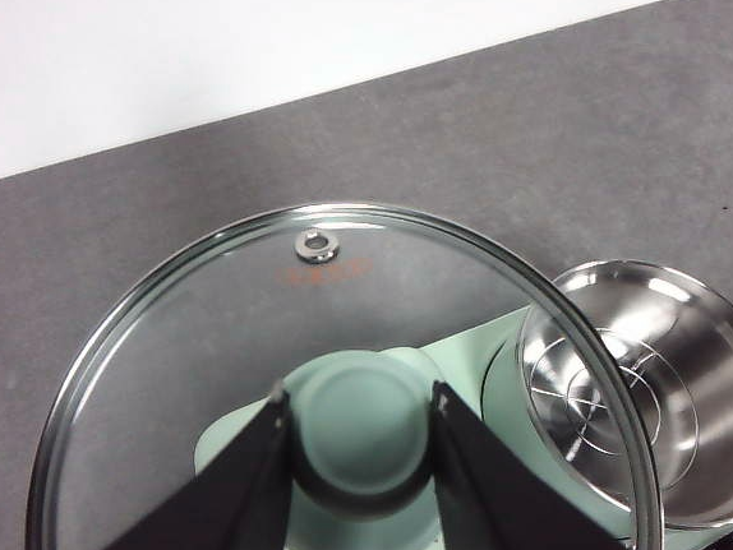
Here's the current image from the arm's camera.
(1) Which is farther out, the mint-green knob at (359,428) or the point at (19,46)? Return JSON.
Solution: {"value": "point at (19,46)"}
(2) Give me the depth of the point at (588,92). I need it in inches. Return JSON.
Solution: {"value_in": 25.3}
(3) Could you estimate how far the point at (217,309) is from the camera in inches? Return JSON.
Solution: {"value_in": 6.8}
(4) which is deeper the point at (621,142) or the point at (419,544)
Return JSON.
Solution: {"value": "point at (621,142)"}
